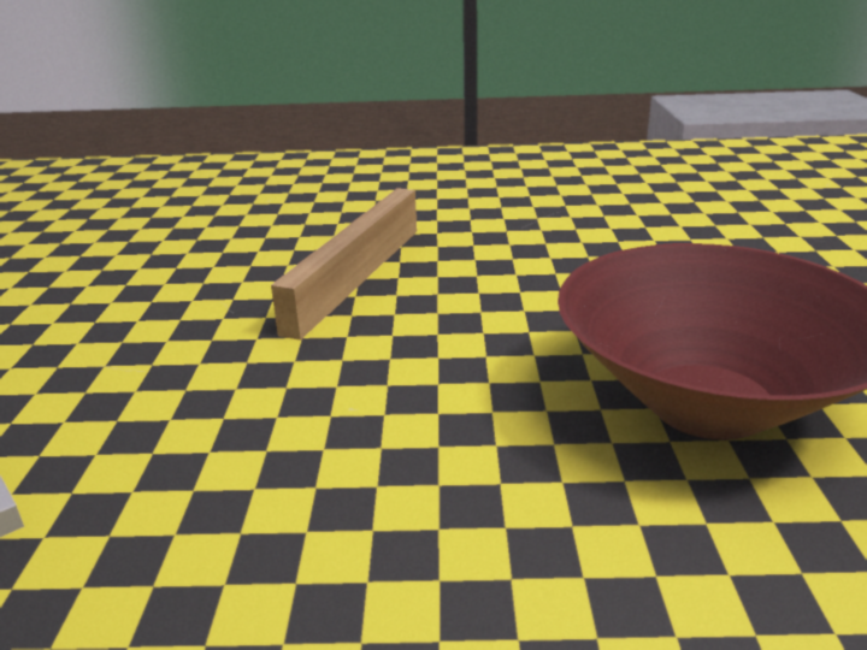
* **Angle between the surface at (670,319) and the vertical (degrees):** 42
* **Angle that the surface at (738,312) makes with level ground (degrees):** 48
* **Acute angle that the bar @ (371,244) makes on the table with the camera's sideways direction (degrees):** 69
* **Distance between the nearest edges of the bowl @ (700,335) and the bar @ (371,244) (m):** 0.106
